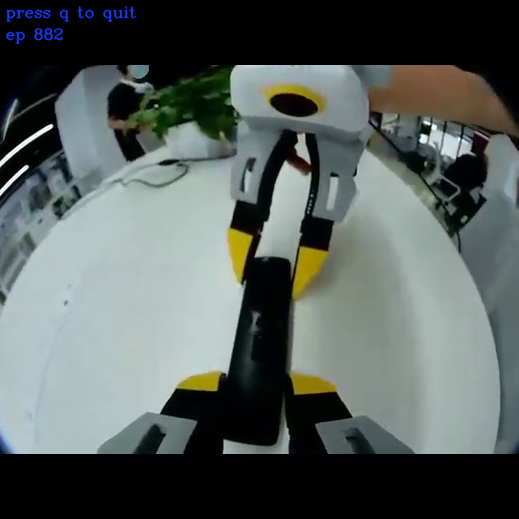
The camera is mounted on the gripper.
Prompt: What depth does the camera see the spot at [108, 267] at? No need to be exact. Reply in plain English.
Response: I'd say 9 inches.

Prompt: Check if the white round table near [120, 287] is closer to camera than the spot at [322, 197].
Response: no

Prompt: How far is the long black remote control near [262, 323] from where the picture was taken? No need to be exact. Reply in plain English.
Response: About 5 inches from the camera.

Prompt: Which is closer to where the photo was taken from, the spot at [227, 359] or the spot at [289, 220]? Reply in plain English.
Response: It's the spot at [227, 359].

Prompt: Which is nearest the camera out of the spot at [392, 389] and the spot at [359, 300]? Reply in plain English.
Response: The closer one is the spot at [392, 389].

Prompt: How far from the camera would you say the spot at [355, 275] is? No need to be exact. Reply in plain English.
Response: About 7 inches from the camera.

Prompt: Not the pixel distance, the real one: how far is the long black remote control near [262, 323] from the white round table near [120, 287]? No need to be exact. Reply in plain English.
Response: Best guess: 7 inches.

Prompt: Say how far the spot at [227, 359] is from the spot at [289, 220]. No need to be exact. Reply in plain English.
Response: My estimate is 8 inches.

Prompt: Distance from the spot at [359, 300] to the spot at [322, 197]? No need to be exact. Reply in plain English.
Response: Straight line: 4 inches.

